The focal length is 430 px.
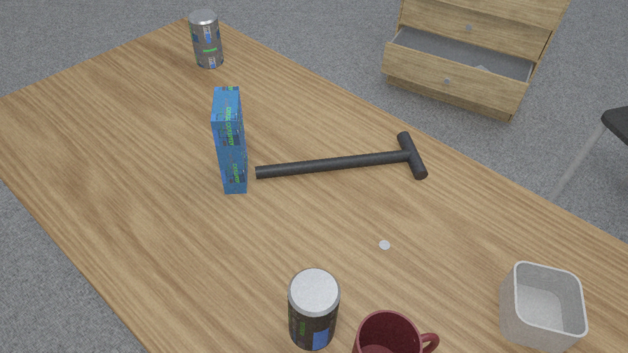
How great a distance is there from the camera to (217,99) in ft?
2.232

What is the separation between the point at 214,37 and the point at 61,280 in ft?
3.324

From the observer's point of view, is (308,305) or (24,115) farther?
(24,115)

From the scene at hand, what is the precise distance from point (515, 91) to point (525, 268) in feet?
4.208

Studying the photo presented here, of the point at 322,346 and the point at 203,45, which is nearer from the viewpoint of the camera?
the point at 322,346

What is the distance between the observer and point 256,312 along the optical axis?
632mm

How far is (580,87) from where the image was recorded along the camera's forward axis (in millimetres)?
2236

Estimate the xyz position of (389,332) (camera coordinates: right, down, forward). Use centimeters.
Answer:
(9.9, 20.4, 56.2)

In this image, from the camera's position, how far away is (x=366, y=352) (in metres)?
0.594

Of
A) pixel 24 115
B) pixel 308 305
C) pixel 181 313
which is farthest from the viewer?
pixel 24 115

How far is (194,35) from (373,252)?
24.82 inches

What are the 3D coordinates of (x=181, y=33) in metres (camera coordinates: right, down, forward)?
(-0.348, -0.376, 1.131)

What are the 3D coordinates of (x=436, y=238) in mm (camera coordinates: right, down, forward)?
(207, 105, 728)

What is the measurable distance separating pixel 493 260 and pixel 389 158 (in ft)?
0.840

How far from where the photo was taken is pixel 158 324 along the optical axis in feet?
2.019

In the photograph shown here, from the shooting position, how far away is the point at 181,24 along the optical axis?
116.4cm

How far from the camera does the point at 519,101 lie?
1744mm

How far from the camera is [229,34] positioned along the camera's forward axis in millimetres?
1136

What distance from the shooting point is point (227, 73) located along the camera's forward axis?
102.0 cm

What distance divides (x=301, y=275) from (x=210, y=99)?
1.814 feet

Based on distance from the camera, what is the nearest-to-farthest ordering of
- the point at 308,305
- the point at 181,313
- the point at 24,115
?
the point at 308,305, the point at 181,313, the point at 24,115

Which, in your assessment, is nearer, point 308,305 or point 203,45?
point 308,305

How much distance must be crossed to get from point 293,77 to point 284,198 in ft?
1.207
